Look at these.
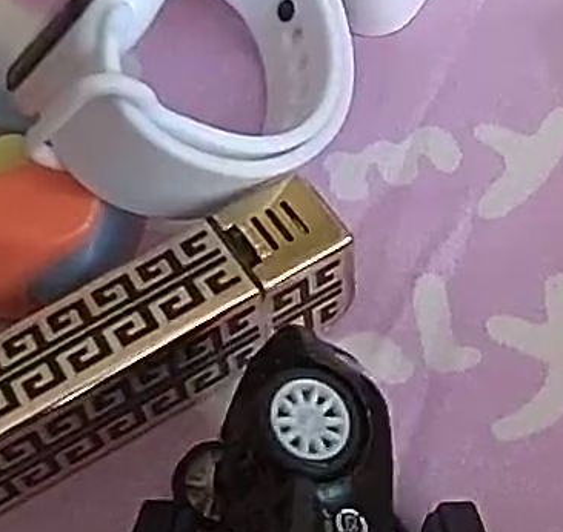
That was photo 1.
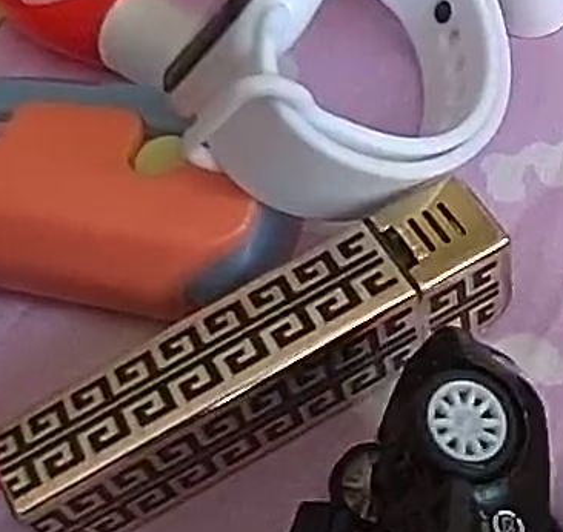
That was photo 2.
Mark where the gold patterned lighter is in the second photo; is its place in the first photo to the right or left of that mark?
Left
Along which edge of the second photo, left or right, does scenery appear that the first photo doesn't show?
Left
